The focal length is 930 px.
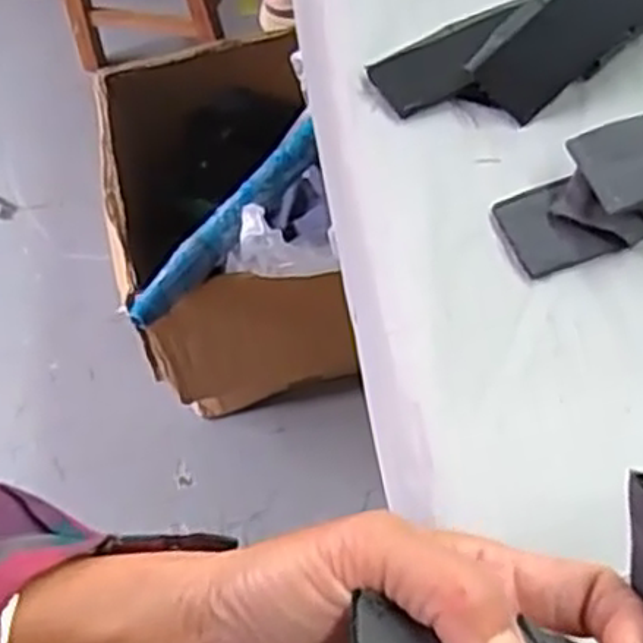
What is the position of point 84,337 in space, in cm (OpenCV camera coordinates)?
(-33.7, 2.5, 138.8)

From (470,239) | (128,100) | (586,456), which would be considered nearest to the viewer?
(586,456)

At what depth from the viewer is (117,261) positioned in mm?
1048

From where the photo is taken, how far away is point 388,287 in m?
0.428

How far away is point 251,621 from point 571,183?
263 millimetres

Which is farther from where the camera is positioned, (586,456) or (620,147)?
(620,147)

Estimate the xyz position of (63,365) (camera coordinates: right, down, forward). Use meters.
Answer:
(-0.368, 0.065, 1.394)

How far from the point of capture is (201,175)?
1356 mm

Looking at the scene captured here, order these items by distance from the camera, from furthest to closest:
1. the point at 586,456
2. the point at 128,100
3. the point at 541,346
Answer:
the point at 128,100
the point at 541,346
the point at 586,456

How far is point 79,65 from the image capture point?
163.2 cm

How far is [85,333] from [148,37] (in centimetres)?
51.7

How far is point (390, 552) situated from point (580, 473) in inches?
5.53

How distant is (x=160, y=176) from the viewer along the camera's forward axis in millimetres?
1349

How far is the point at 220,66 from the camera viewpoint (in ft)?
4.236

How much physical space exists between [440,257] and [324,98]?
12.3cm

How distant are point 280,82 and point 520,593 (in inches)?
44.32

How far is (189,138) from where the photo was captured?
1.337 meters

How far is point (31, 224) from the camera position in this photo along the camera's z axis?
4.903 ft

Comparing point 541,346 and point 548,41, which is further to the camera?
point 548,41

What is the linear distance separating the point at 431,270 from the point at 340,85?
0.131 metres

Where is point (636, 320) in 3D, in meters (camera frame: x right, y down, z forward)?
(0.134, -0.001, 0.384)

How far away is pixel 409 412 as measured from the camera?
1.271 feet
